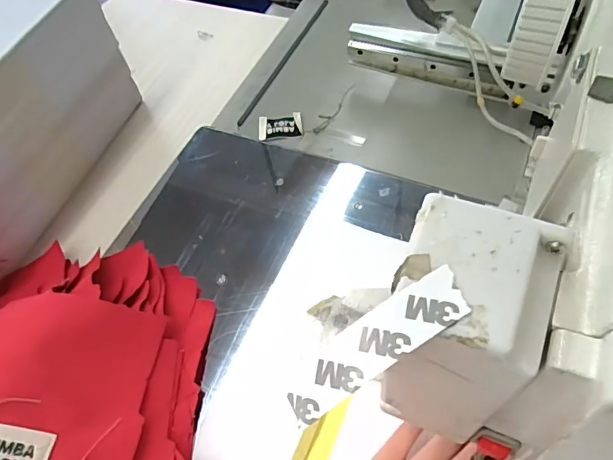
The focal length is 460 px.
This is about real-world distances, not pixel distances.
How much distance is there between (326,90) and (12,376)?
42.0 cm

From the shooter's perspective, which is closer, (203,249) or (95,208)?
(203,249)

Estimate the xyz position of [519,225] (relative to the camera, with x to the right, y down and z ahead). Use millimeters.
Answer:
(63, -1, 137)

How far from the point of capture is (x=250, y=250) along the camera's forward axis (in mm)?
440

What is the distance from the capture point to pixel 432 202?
0.14 m

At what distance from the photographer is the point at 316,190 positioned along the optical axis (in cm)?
46.6

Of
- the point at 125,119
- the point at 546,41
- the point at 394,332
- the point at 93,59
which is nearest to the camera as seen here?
the point at 394,332

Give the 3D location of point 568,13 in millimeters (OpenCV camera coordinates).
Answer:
(139, -115, 246)

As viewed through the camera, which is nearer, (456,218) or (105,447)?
(456,218)

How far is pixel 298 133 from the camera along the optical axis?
523mm

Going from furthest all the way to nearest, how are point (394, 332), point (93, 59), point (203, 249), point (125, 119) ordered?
point (125, 119) → point (93, 59) → point (203, 249) → point (394, 332)

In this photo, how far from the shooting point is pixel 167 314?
1.269ft

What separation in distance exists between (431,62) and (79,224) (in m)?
0.41

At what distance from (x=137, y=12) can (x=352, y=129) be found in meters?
0.41

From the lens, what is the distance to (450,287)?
0.426 feet

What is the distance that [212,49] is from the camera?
0.64m

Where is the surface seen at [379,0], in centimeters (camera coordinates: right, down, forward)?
(10.1, -31.3, 63.5)

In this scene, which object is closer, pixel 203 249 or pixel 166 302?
pixel 166 302

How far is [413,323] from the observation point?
4.98 inches

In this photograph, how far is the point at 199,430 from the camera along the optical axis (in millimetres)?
354

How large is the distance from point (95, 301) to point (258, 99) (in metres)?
0.32

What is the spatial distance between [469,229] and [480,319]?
0.093 feet

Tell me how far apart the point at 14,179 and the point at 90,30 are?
0.578 ft
